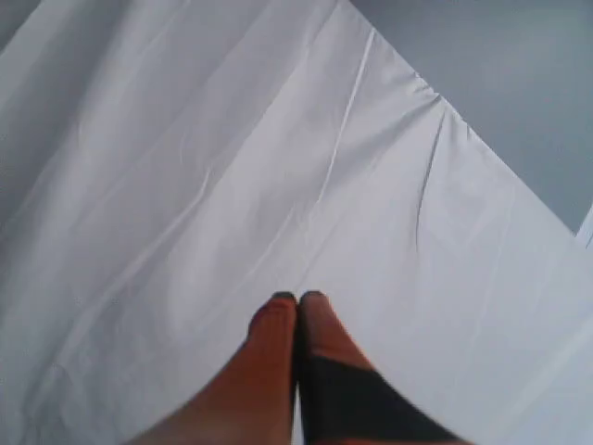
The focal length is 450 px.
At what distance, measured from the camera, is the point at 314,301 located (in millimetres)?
108

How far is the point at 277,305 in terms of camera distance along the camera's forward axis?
0.343 ft

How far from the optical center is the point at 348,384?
74 mm

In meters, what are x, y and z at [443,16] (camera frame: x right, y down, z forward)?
(0.106, -0.133, 0.330)

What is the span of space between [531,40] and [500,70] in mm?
38

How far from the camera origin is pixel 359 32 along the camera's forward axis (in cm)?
29.3

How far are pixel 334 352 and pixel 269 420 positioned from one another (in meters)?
0.024

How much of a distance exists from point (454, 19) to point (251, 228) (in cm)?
21.7

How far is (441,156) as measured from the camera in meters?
0.311

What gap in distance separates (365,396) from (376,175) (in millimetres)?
228

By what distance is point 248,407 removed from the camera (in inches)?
2.65

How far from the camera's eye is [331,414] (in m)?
0.065

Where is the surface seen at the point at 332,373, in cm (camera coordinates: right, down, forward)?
(0.6, 2.9, 7.8)

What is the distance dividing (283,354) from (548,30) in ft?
1.225

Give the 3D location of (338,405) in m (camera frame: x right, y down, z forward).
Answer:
(0.006, 0.030, 0.068)

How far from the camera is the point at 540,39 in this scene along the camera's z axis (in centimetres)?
35.4

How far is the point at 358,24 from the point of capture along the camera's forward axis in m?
0.293
